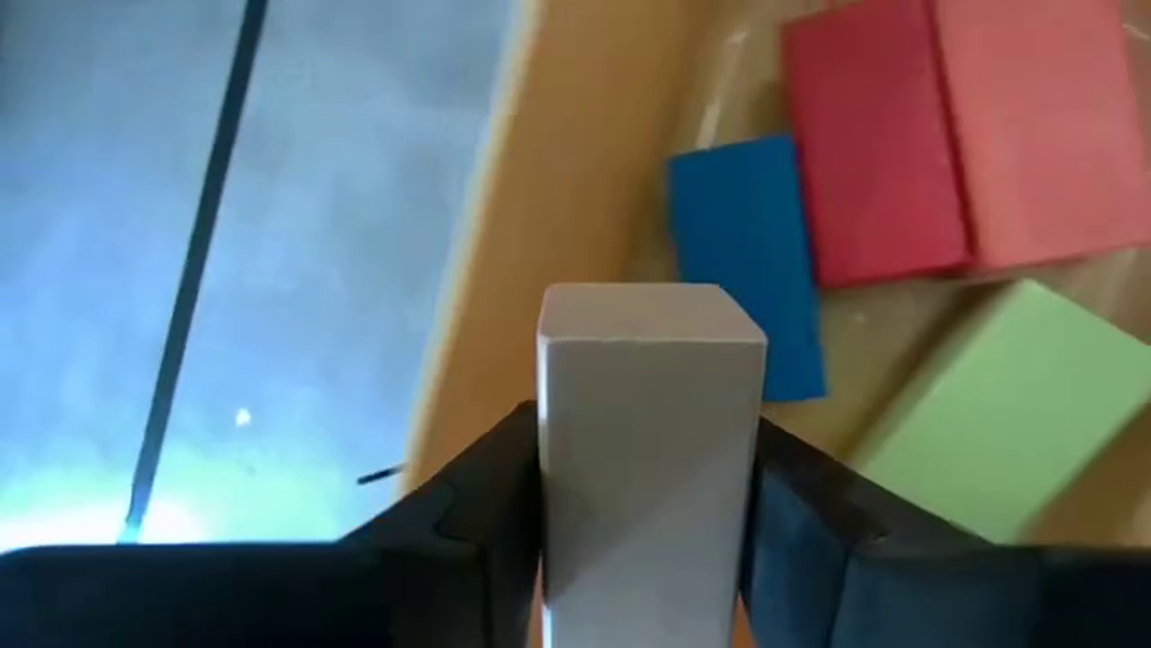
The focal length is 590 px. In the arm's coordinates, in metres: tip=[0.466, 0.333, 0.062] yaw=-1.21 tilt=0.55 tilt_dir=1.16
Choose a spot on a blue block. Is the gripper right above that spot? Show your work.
Blue block: at (747, 252)
Going straight down, the gripper lands at: (633, 430)
Gap right in the image ≈ 0.018 m
Gap up in the image ≈ 0.036 m
Image right, in the arm's axes = (cos(yaw), sin(yaw)) = (cos(-1.21), sin(-1.21)) = (0.353, -0.936)
Image up, in the arm's axes = (-sin(yaw), cos(yaw)) = (0.936, 0.353)
Move = gap right × image right + gap up × image up = 0.018 × (0.353, -0.936) + 0.036 × (0.936, 0.353) = (0.040, -0.004) m
Goal = tip + move = (0.466, 0.333) + (0.040, -0.004) = (0.506, 0.329) m
Distance to move = √(0.040² + (-0.004)²) = 0.040 m
Lined up (within 0.02 m)? 0.040 ≥ 0.02, so no
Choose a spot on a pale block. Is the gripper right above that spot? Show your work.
Pale block: at (648, 450)
Going straight down, the gripper lands at: (633, 430)
Gap right in the image ≈ 0.012 m
Gap up in the image ≈ 0.002 m
Image right, in the arm's axes = (cos(yaw), sin(yaw)) = (cos(-1.21), sin(-1.21)) = (0.353, -0.936)
Image up, in the arm's axes = (-sin(yaw), cos(yaw)) = (0.936, 0.353)
Move = gap right × image right + gap up × image up = 0.012 × (0.353, -0.936) + 0.002 × (0.936, 0.353) = (0.006, -0.011) m
Goal = tip + move = (0.466, 0.333) + (0.006, -0.011) = (0.472, 0.322) m
Distance to move = √(0.006² + (-0.011)²) = 0.013 m
Lined up (within 0.02 m)? 0.013 < 0.02, so yes
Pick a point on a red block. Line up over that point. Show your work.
Red block: at (873, 153)
Going straight down, the gripper lands at: (633, 430)
Gap right in the image ≈ 0.043 m
Gap up in the image ≈ 0.054 m
Image right, in the arm's axes = (cos(yaw), sin(yaw)) = (cos(-1.21), sin(-1.21)) = (0.353, -0.936)
Image up, in the arm's axes = (-sin(yaw), cos(yaw)) = (0.936, 0.353)
Move = gap right × image right + gap up × image up = 0.043 × (0.353, -0.936) + 0.054 × (0.936, 0.353) = (0.066, -0.021) m
Goal = tip + move = (0.466, 0.333) + (0.066, -0.021) = (0.532, 0.312) m
Distance to move = √(0.066² + (-0.021)²) = 0.069 m
Already lined up (within 0.02 m)? 0.069 ≥ 0.02, so no
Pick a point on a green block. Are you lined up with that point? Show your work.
Green block: at (999, 423)
Going straight down, the gripper lands at: (633, 430)
Gap right in the image ≈ 0.064 m
Gap up in the image ≈ 0.000 m
Image right, in the arm's axes = (cos(yaw), sin(yaw)) = (cos(-1.21), sin(-1.21)) = (0.353, -0.936)
Image up, in the arm's axes = (-sin(yaw), cos(yaw)) = (0.936, 0.353)
Move = gap right × image right + gap up × image up = 0.064 × (0.353, -0.936) + 0.000 × (0.936, 0.353) = (0.023, -0.060) m
Goal = tip + move = (0.466, 0.333) + (0.023, -0.060) = (0.489, 0.273) m
Distance to move = √(0.023² + (-0.060)²) = 0.064 m
Lined up (within 0.02 m)? 0.064 ≥ 0.02, so no
